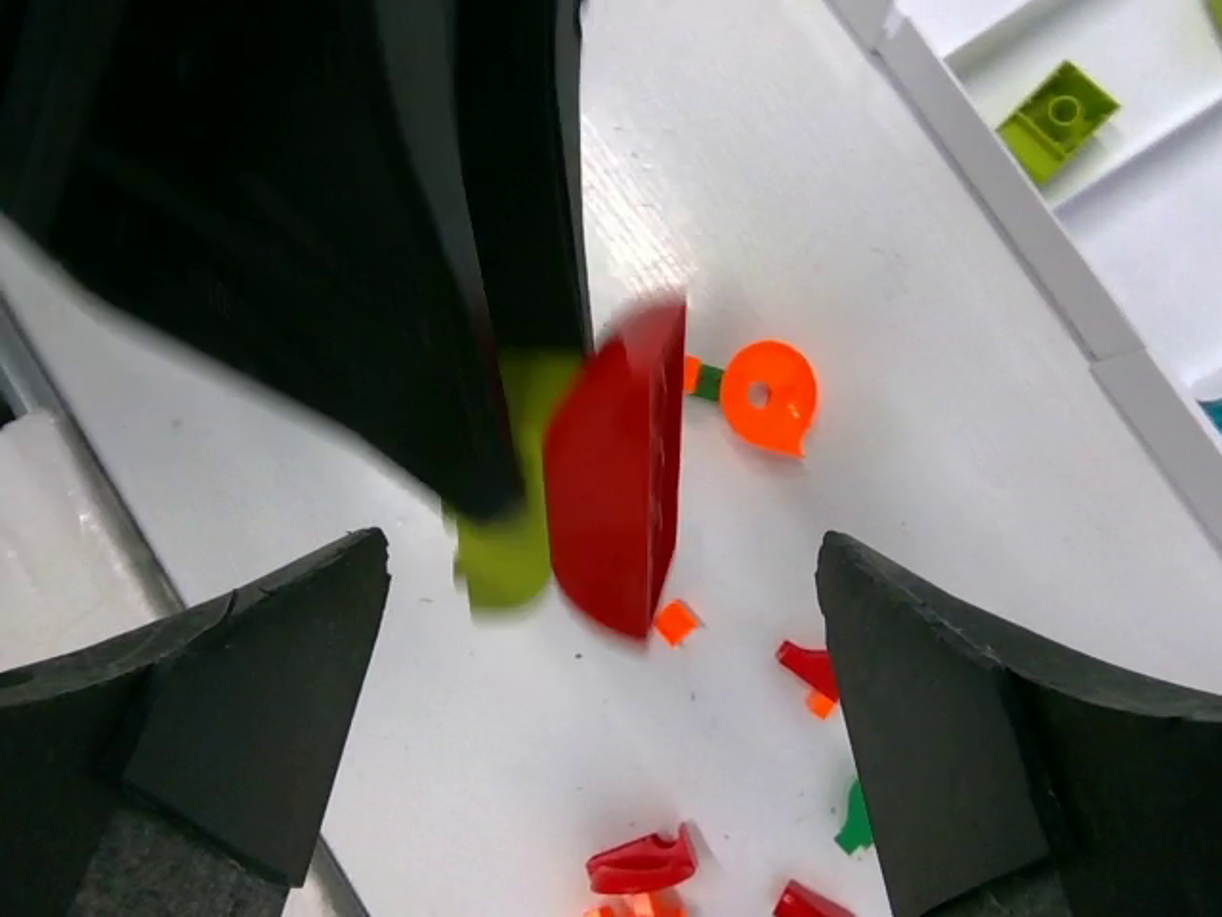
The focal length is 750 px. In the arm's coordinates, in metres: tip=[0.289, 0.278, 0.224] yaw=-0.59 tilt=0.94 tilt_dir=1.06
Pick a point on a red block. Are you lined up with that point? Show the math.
Red block: at (613, 434)
Where the gripper would land if lowered straight down: (599, 547)
Error right in the picture ≈ 0.006 m
Error up in the picture ≈ 0.021 m
Picture right, in the arm's axes = (cos(yaw), sin(yaw)) = (cos(-0.59), sin(-0.59)) = (0.831, -0.556)
Picture up, in the arm's axes = (-sin(yaw), cos(yaw)) = (0.556, 0.831)
Move = error right × picture right + error up × picture up = 0.006 × (0.831, -0.556) + 0.021 × (0.556, 0.831) = (0.017, 0.014) m
Target = tip + move = (0.289, 0.278) + (0.017, 0.014) = (0.306, 0.292) m
Length of the move = √(0.017² + 0.014²) = 0.022 m
Lined up (within 0.02 m)? 0.022 ≥ 0.02, so no
